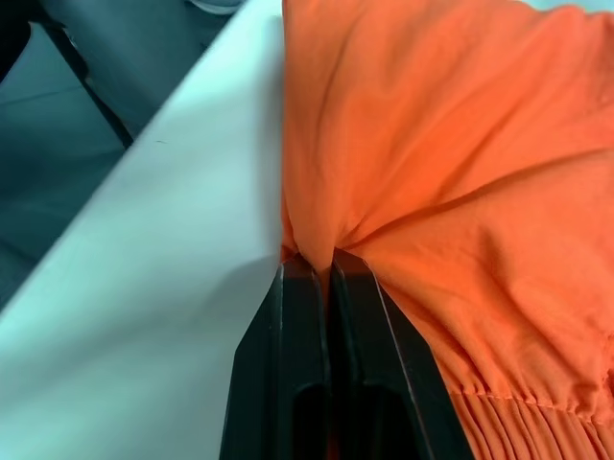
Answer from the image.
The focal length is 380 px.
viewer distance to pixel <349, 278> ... 3.0 in.
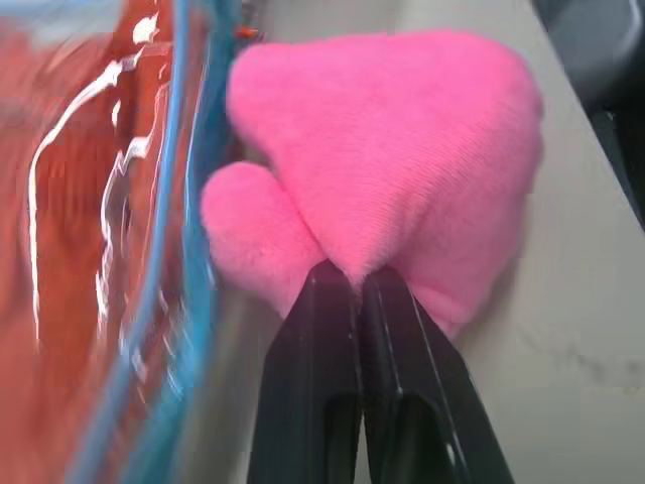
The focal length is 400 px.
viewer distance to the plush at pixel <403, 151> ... 3.4 in.
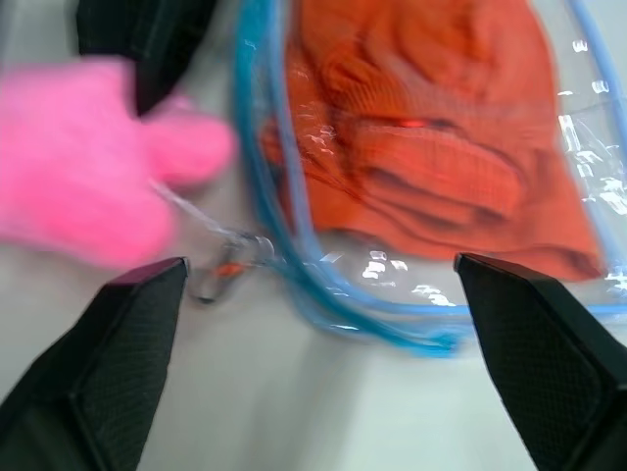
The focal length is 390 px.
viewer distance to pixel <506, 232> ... 7.0 in.
